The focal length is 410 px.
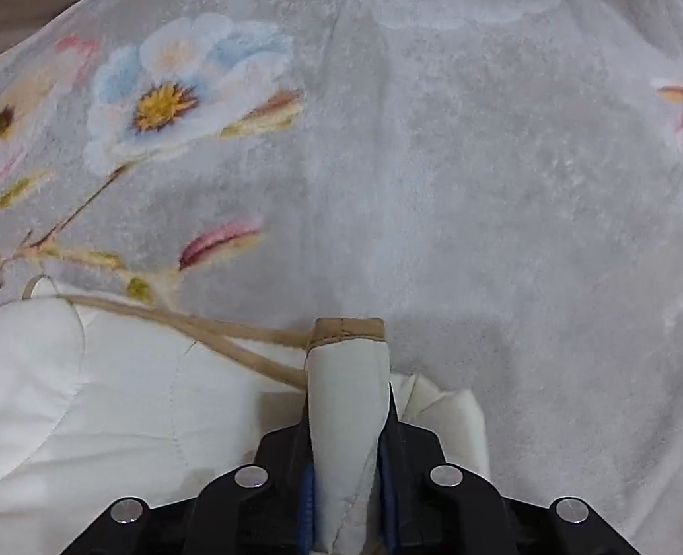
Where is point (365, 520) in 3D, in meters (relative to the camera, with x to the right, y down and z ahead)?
(0.005, 0.053, 0.079)

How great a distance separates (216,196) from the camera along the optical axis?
20.1 centimetres

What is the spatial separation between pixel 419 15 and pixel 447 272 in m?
0.203

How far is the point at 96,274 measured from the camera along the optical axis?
0.191m

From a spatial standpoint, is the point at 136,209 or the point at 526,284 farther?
the point at 136,209

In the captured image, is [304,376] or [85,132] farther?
[85,132]

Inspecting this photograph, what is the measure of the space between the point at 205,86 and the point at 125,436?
0.748 feet

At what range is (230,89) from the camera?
24.7 centimetres

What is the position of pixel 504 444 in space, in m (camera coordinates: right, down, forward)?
(0.056, 0.057, 0.125)

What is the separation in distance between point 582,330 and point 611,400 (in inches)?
1.18

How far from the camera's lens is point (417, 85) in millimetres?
215

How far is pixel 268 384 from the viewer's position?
0.142m

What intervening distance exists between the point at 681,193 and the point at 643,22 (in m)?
0.196

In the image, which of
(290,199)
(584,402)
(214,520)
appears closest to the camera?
(214,520)

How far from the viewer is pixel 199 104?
0.246 m

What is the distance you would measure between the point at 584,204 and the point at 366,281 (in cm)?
11.1

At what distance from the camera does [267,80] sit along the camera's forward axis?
9.54 inches

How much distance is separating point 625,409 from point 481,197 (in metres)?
0.110

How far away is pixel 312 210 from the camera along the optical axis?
0.605ft

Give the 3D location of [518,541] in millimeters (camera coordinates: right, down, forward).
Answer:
(33, 49, 59)

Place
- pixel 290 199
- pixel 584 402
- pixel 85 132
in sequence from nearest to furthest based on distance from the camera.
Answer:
pixel 584 402
pixel 290 199
pixel 85 132

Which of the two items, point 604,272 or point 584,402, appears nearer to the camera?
point 584,402

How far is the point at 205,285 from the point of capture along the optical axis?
172 mm
